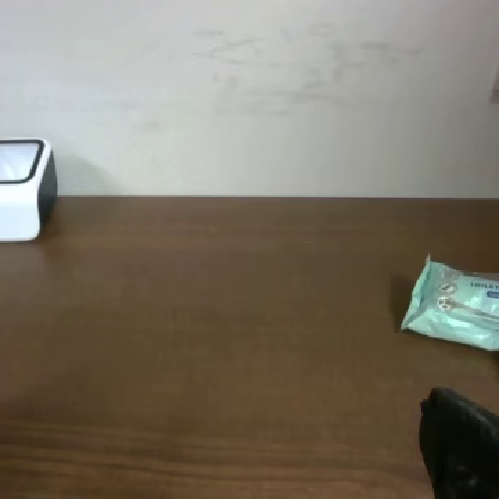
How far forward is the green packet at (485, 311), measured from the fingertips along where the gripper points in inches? 8.6
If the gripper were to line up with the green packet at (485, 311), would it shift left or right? right
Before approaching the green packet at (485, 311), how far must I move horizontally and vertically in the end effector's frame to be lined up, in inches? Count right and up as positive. (8.9, -4.5)
